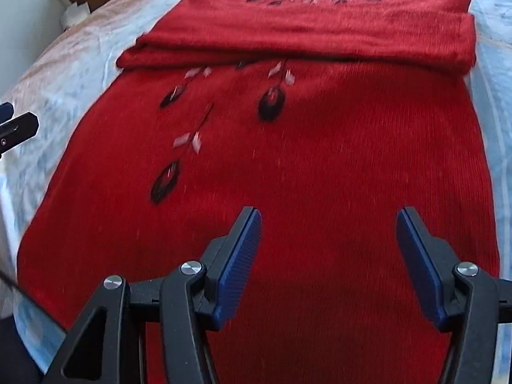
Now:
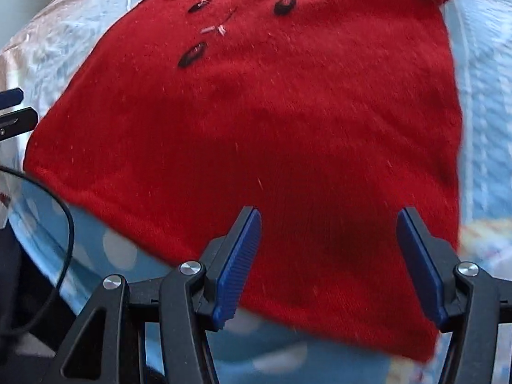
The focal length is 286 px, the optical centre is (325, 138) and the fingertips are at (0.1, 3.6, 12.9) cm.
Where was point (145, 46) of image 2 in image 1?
[115, 156]
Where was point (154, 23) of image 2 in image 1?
[125, 119]
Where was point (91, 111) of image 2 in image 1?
[70, 233]
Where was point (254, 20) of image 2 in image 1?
[235, 126]
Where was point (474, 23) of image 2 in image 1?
[505, 95]
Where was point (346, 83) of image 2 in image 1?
[356, 235]
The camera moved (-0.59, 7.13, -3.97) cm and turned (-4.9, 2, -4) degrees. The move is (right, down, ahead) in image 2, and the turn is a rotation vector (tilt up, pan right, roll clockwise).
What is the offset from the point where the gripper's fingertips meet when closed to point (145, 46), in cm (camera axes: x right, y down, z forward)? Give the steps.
Same point in image 1: (115, 156)
Lens distortion: too large to triangulate
Estimated depth ≈ 21.1 cm
Right of the camera ≈ -16.3 cm
Down from the camera ≈ -8.3 cm
Offset = (right, down, depth) - fingertips = (-16.3, -8.3, 21.1) - (0.1, 3.6, 12.9) = (-16.4, -11.9, 8.2) cm
Would the fingertips close on that exact spot? no
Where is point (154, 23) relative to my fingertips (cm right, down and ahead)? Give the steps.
Same point in image 1: (125, 119)
Lens distortion: too large to triangulate
Estimated depth ≈ 23.4 cm
Right of the camera ≈ -17.4 cm
Down from the camera ≈ -11.7 cm
Offset = (right, down, depth) - fingertips = (-17.4, -11.7, 23.4) - (0.1, 3.6, 12.9) = (-17.5, -15.3, 10.5) cm
Would the fingertips close on that exact spot? no
